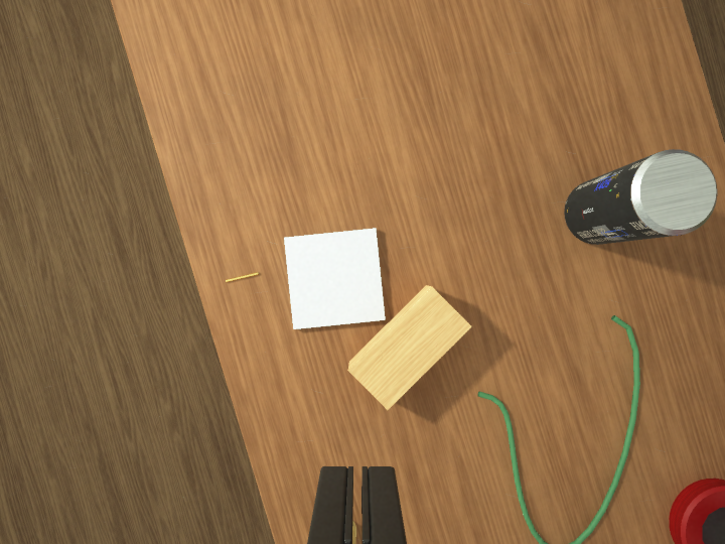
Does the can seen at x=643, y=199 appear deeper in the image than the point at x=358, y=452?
No.
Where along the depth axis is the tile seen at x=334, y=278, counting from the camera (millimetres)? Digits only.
451
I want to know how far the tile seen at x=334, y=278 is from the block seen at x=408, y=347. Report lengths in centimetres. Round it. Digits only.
10
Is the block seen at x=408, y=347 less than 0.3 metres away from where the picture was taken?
No.
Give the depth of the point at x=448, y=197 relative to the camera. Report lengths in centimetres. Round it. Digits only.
46
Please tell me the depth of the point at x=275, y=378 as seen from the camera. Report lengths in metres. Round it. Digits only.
0.46
